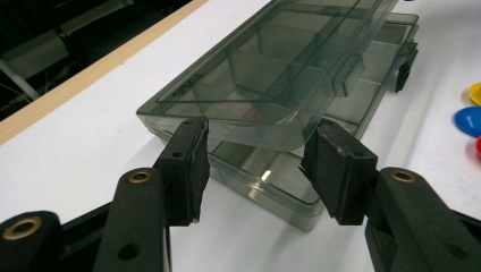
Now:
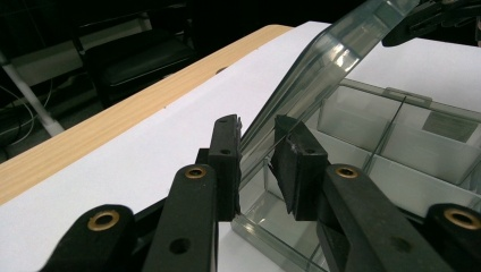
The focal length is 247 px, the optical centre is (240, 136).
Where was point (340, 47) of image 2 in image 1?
out of view
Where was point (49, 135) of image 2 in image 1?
hidden
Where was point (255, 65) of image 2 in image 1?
[212, 12]
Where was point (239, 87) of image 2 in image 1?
[193, 35]
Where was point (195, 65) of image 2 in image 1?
[159, 24]
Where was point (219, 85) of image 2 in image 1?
[174, 36]
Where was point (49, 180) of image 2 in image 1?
[15, 138]
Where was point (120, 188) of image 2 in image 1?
[77, 135]
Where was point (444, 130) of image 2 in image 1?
[380, 39]
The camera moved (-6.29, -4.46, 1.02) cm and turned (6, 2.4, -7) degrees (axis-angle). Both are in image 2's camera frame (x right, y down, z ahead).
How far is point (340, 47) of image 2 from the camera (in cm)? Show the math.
Same point in image 1: out of view, so can't triangulate
Depth by eye ≈ 9.3 cm
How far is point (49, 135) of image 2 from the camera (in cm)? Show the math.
Same point in image 1: hidden, so can't triangulate
Depth by eye ≈ 132.0 cm
